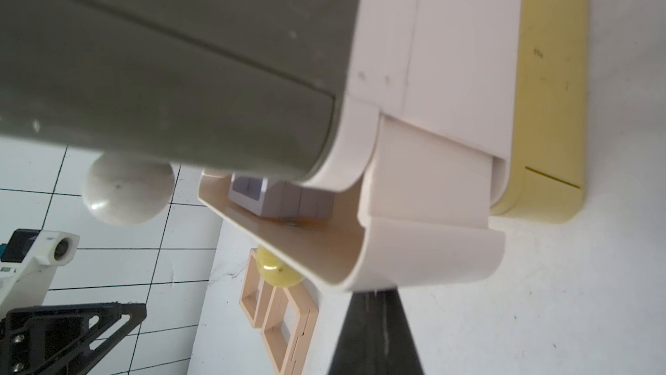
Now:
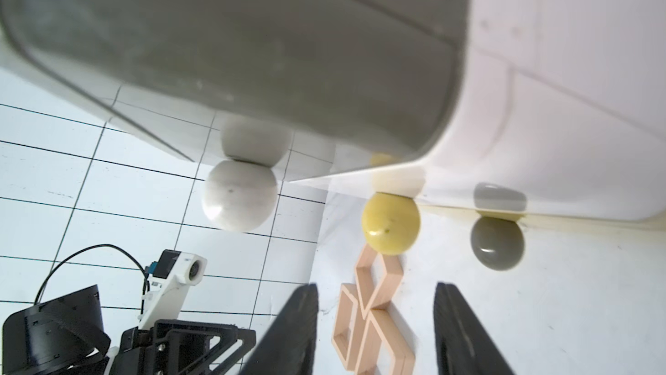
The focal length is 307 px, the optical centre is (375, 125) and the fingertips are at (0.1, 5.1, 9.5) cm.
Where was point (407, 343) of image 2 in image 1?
[312, 299]
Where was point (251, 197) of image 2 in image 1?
[143, 191]
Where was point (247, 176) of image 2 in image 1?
[138, 170]
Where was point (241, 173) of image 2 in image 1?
[130, 166]
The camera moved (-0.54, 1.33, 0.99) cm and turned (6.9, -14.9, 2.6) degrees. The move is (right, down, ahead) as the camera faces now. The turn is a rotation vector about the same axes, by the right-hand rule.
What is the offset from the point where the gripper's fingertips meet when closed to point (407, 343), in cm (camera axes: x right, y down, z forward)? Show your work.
In image 1: (312, 299)
Lens distortion: small
With the camera's turn undone = (312, 299) rotated by (-6.9, 14.9, -2.6) degrees = (400, 349)
Shift in x = 400 - 407 = -7 px, too small to triangulate
Depth ≈ 28.8 cm
Right of the camera ≈ 3.0 cm
Down from the camera ≈ 19.1 cm
Offset = (right, down, depth) - fingertips = (3.0, 19.1, 28.8) - (0.1, 5.1, 9.5) = (2.9, 14.0, 19.3) cm
If I closed now, would that point be between the fingertips? no
